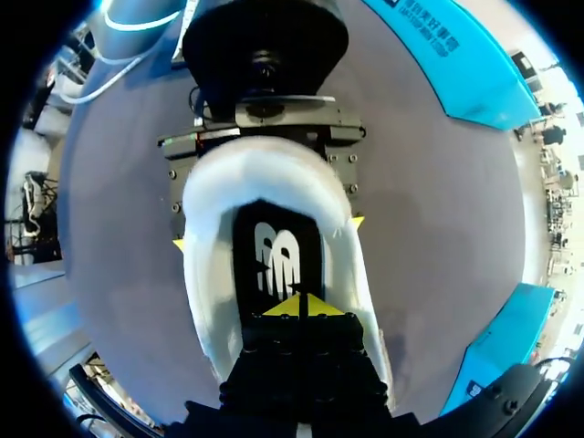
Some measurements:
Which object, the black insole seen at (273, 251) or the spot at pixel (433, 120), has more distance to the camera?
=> the spot at pixel (433, 120)
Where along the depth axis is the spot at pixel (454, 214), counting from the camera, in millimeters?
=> 187 mm
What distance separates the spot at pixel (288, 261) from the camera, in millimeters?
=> 119 mm
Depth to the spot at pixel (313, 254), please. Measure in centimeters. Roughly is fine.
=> 12 cm
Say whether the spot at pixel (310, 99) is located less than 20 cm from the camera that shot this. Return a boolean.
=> true
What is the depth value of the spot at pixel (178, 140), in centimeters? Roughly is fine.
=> 9 cm
